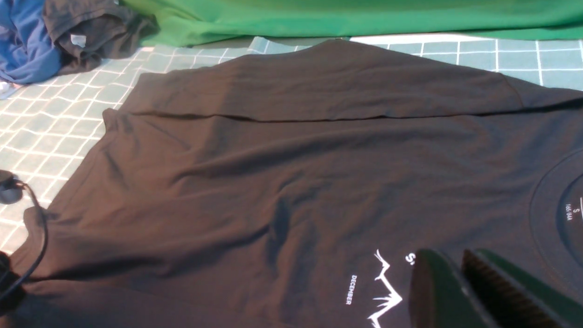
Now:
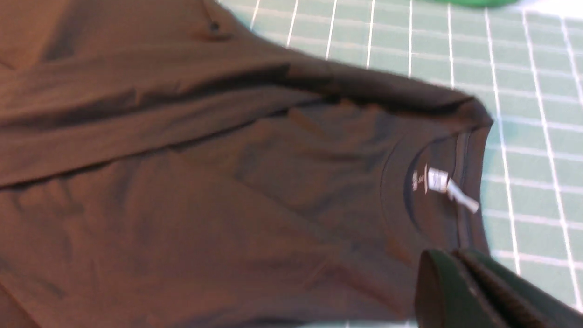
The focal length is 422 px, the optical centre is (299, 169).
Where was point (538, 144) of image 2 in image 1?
out of view
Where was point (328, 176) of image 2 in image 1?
[469, 211]
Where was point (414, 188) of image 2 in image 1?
[569, 218]
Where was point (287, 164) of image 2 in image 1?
[426, 201]
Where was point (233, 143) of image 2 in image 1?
[372, 185]
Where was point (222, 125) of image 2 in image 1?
[361, 171]
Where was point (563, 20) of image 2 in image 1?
out of view
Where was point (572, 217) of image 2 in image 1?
out of view
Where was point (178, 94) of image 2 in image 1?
[322, 148]
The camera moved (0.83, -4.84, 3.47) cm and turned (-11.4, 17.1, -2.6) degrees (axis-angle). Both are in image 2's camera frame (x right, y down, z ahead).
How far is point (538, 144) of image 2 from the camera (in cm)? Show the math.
In image 1: out of view, so can't triangulate
Depth ~ 45.4 cm
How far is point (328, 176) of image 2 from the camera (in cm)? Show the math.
In image 1: (469, 211)
Lens distortion: small
Corrected for the turn = (469, 211) rotated by (11.4, -17.1, 2.6) degrees = (334, 131)
Parallax in y = 131 - 176 = -45 px
Pixels from centre = 131 - 169 = -38 px
Depth = (focal length * move down - pixels from centre * move ahead) / parallax = (422 * (-4.84) - (-38) * 3.47) / (-45) = (-2042.48 - (-131.86)) / (-45) = -1910.62 / (-45) = 42.5 cm
